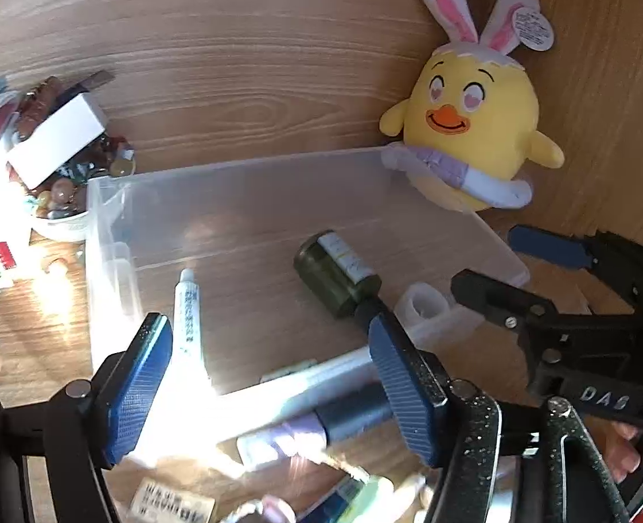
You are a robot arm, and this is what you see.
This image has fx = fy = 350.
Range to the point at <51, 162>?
I'd estimate 18.3 centimeters.
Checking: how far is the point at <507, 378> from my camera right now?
Around 24.4 centimeters.
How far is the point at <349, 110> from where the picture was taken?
Maybe 37.4 centimeters.
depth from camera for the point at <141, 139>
Roughly 28.1 centimeters.
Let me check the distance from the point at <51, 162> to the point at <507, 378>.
About 37.5 centimeters.
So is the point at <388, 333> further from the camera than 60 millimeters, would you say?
Yes
